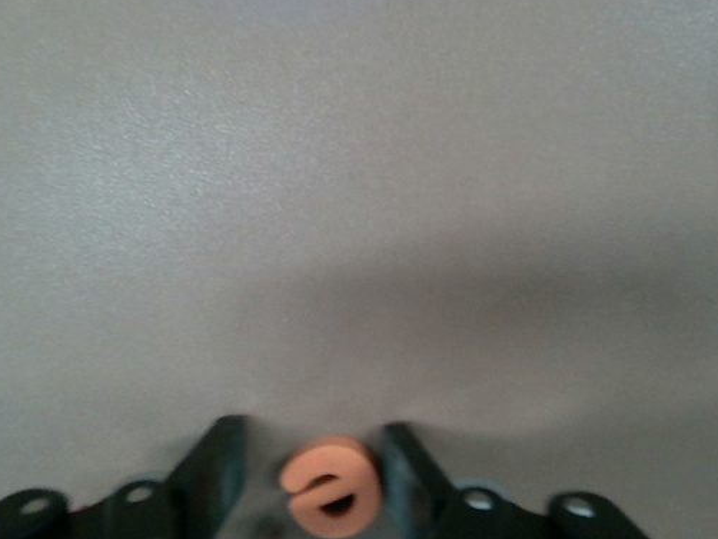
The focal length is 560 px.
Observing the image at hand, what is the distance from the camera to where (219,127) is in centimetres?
15.1

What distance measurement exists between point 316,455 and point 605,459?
0.258 ft

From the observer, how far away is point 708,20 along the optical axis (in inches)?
5.56

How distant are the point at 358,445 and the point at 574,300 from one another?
7.1 centimetres

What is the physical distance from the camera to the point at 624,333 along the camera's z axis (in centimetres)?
14.9

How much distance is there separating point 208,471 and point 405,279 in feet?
0.224

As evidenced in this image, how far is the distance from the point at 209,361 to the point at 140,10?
9.9cm

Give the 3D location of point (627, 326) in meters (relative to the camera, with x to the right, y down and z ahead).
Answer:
(0.072, 0.015, 0.149)

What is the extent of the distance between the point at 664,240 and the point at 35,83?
17.9cm

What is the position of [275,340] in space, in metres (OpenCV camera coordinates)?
(-0.023, 0.020, 0.154)

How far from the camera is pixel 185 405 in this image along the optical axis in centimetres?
15.7

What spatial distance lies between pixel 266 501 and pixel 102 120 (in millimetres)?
117

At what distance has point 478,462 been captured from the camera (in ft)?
0.506

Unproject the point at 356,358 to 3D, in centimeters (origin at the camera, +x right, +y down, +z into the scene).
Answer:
(-0.1, 2.4, 15.4)

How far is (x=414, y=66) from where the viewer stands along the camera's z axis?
146 millimetres

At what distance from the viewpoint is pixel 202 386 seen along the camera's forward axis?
0.157 m

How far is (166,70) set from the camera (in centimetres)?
15.0

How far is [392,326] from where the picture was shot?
0.152 meters
